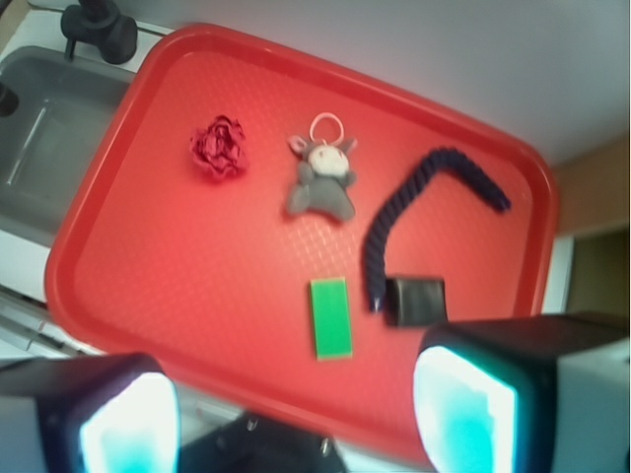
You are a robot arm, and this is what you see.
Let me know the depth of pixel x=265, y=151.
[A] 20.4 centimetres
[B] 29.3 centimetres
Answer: B
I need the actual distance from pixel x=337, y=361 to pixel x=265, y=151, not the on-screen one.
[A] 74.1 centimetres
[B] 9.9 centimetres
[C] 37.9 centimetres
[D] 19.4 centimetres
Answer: D
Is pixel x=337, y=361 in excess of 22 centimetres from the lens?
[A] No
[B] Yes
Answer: B
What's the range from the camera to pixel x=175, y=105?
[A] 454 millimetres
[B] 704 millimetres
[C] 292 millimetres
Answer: C
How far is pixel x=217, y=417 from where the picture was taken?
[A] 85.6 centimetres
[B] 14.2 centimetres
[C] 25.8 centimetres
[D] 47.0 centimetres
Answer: C
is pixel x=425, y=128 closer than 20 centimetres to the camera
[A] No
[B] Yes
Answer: A
